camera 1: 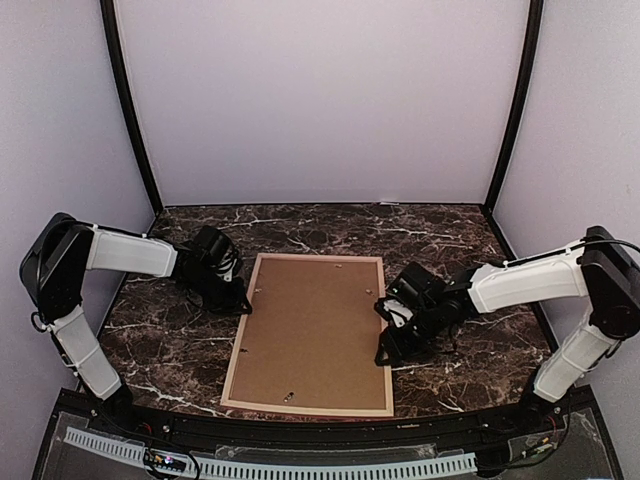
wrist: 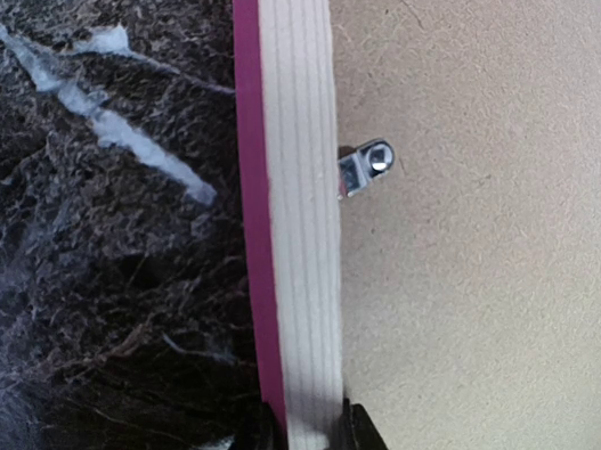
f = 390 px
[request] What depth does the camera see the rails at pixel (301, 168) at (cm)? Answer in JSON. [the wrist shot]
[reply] {"value_cm": 7.1}
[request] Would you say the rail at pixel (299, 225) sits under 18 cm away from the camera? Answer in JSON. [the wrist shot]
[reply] {"value": true}
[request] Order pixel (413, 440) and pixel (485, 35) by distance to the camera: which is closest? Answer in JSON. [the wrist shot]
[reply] {"value": "pixel (485, 35)"}
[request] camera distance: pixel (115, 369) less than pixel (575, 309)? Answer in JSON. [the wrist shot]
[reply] {"value": true}
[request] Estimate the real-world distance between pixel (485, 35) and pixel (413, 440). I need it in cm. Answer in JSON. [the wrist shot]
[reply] {"value_cm": 12.7}
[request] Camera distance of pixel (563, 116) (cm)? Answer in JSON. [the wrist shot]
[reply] {"value_cm": 11.1}
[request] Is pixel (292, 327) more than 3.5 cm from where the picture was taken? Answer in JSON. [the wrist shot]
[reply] {"value": true}
